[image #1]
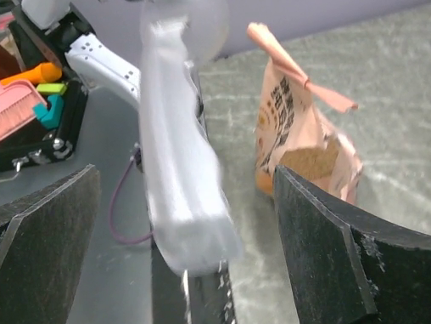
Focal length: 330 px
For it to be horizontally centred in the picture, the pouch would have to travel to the left.
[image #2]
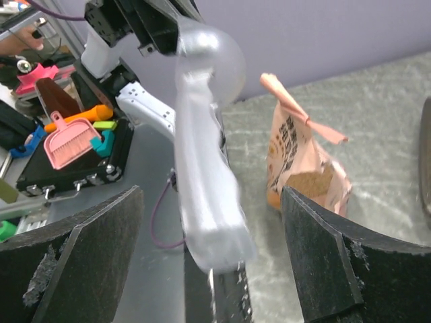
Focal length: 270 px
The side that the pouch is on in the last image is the right.
